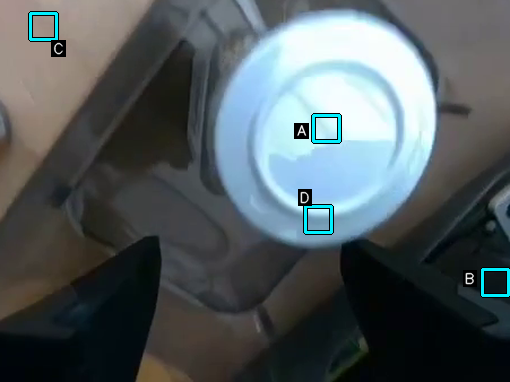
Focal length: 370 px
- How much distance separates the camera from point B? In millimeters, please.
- 169 mm
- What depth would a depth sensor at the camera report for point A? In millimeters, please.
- 76 mm
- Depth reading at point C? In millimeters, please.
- 147 mm
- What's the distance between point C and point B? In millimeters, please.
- 225 mm
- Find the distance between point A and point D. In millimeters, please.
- 20 mm
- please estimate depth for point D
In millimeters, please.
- 81 mm
